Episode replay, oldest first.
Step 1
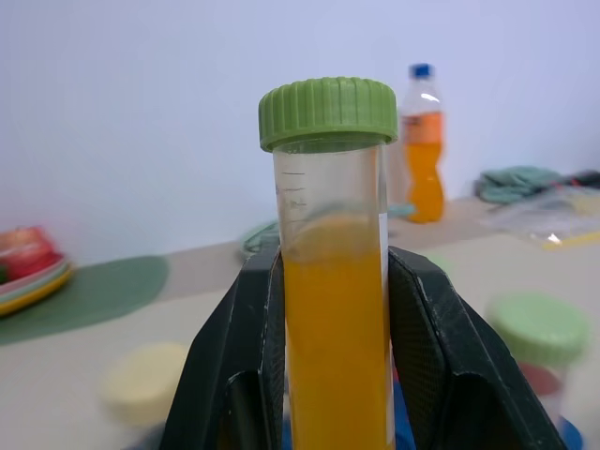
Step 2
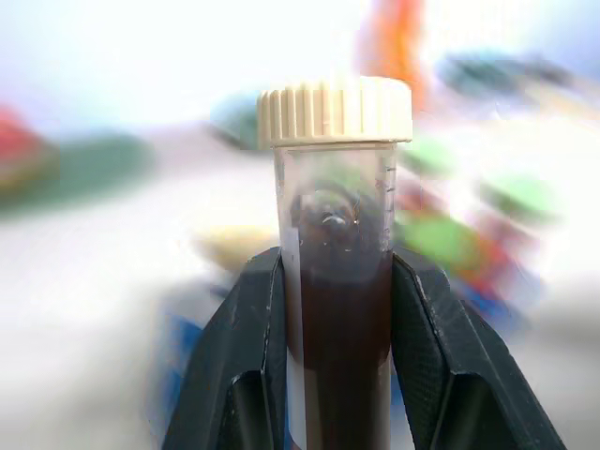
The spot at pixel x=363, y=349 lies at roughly 3.3 inches from the camera.
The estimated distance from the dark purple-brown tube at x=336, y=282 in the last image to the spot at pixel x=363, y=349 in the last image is 0.7 inches.
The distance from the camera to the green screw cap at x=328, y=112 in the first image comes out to 3.1 inches.
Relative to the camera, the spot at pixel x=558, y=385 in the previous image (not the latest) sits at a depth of 5.6 inches.
